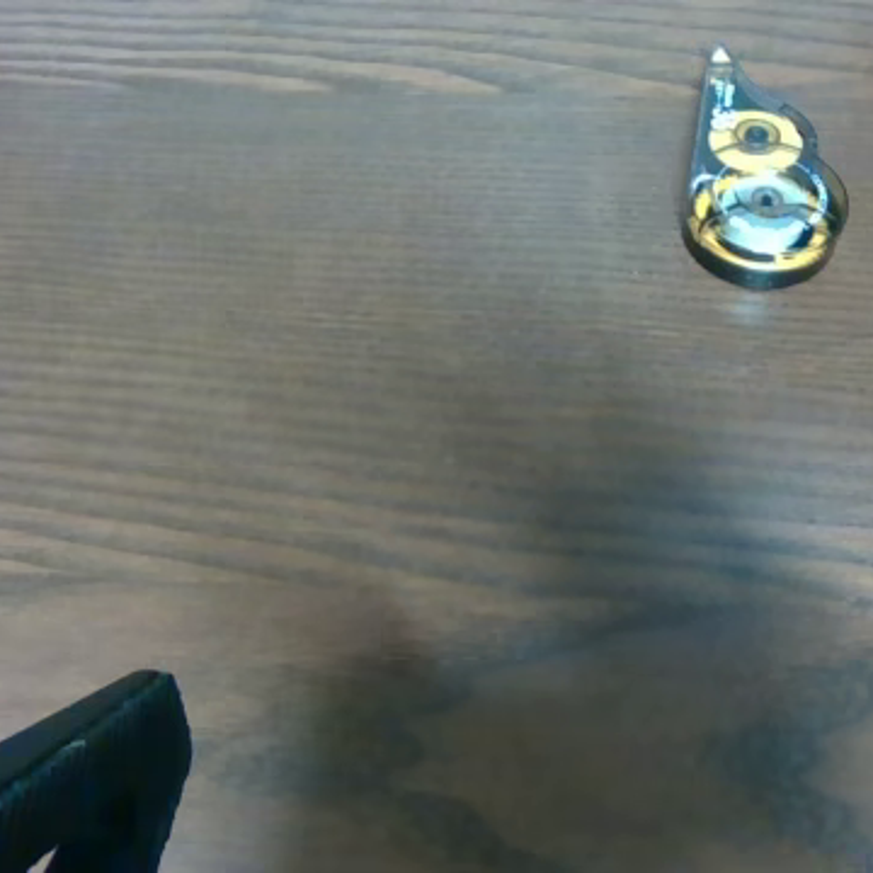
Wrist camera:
Q1. Using the camera on the wrist, should the hand be nudged up or down to point right at the tape roller?
Options: up | down
A1. up

Q2. Could you tell me how far to the left or right the tape roller is from the fingers?
Options: right: 64 mm | left: 64 mm
A2. right: 64 mm

Q3. How much further along its pointing direction must the tool tip go to reach the level of the tape roller?
Options: 162 mm | 233 mm | 336 mm | 112 mm
A3. 162 mm

